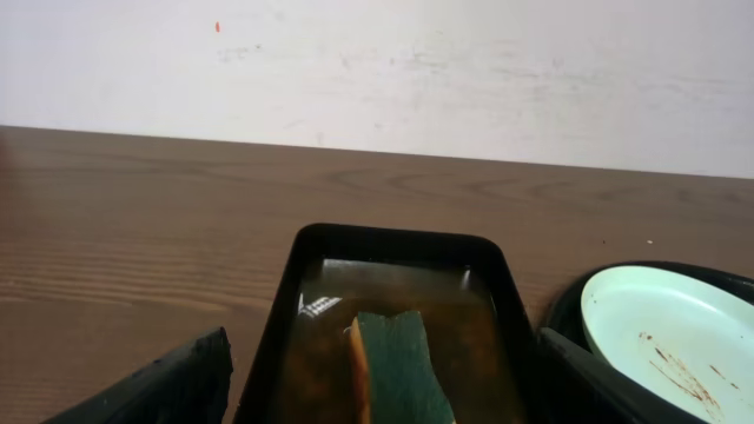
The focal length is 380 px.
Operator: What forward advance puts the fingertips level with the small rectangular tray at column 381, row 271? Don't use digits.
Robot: two hundred thirty-four millimetres
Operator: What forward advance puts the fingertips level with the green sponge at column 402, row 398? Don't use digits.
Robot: eighty-five millimetres
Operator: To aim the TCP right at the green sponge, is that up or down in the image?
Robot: down
